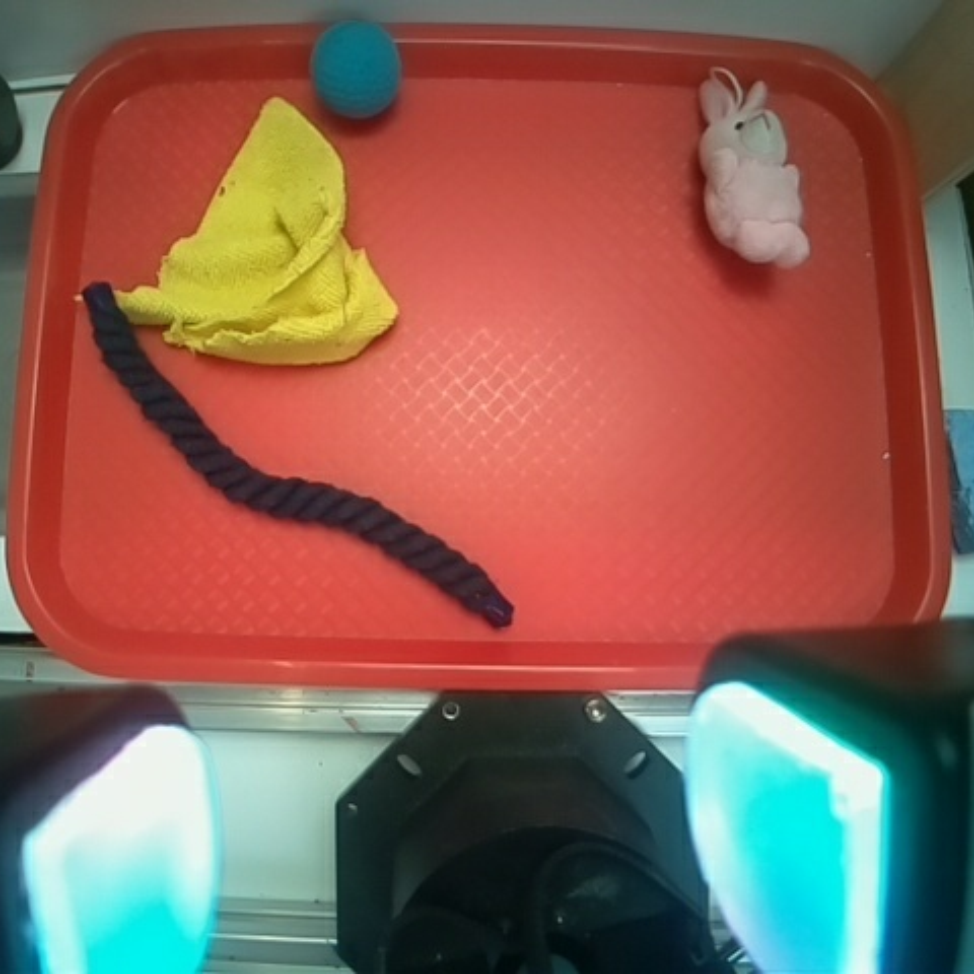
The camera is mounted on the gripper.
The pink plush rabbit, as compared with the yellow cloth located at <268, 252>, is found further to the right in the image.
Given the location of the teal crocheted ball located at <356, 67>, the move that brings the yellow cloth located at <268, 252> there in camera terms is 3.7 centimetres right, 8.0 centimetres up and 0.4 centimetres back.
Going from the teal crocheted ball located at <356, 67> to the red tray located at <650, 467> in camera left/right, up/down and forward/back terms: 12.7 centimetres right, 17.1 centimetres down and 1.3 centimetres forward.
